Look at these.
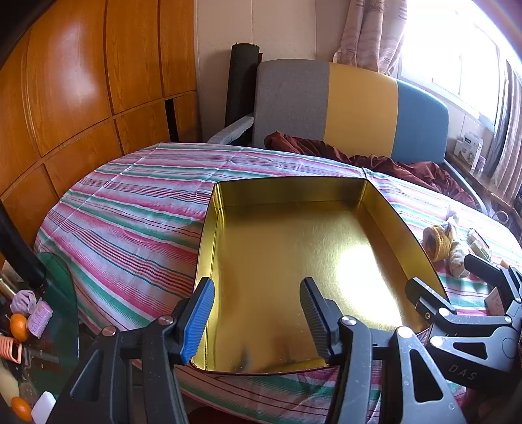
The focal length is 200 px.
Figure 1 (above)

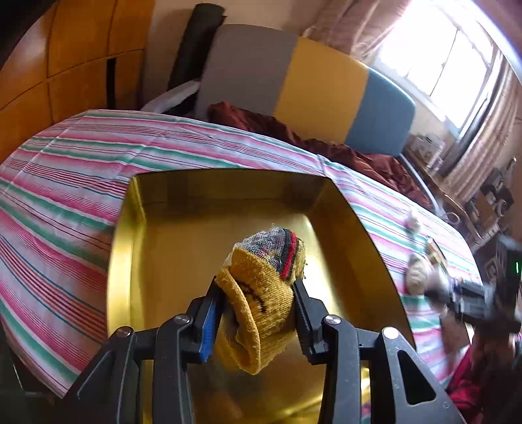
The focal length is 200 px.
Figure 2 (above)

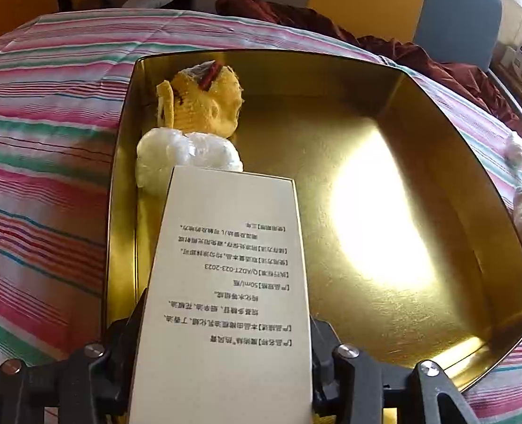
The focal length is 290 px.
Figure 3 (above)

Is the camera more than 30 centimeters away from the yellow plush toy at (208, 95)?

no

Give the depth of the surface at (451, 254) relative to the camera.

approximately 20.4 centimeters

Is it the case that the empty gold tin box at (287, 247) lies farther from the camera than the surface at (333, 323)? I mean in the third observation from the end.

yes

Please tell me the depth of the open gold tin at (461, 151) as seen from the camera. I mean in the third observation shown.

approximately 21.2 centimeters

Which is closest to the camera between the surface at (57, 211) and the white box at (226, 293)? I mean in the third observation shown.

the white box at (226, 293)

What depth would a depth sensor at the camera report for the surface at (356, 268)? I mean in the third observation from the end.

approximately 24.4 centimeters

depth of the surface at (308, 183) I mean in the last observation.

approximately 21.5 centimeters

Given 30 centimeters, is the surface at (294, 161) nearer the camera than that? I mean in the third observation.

yes

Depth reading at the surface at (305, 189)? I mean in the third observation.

approximately 21.1 centimeters

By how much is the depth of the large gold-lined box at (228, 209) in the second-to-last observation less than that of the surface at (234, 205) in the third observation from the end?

8.1 centimeters

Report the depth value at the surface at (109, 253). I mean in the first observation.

approximately 27.0 centimeters

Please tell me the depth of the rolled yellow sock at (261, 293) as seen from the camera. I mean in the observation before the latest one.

approximately 8.9 centimeters

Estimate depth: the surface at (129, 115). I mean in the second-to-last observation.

approximately 38.2 centimeters

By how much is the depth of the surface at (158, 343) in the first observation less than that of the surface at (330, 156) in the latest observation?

17.7 centimeters

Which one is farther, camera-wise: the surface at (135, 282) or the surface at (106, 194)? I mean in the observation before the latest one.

the surface at (106, 194)

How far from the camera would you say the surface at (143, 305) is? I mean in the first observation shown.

approximately 20.7 centimeters

